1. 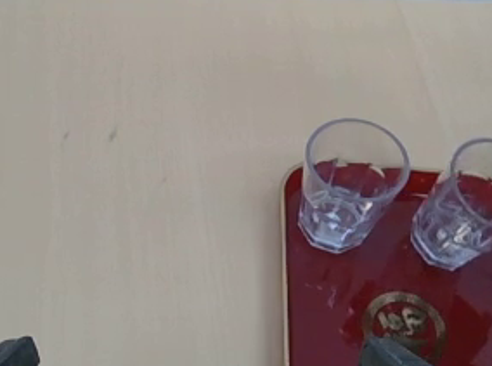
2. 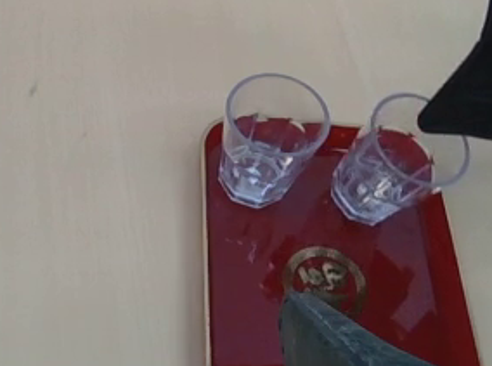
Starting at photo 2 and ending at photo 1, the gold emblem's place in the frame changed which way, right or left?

right

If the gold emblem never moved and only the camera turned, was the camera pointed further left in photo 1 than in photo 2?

yes

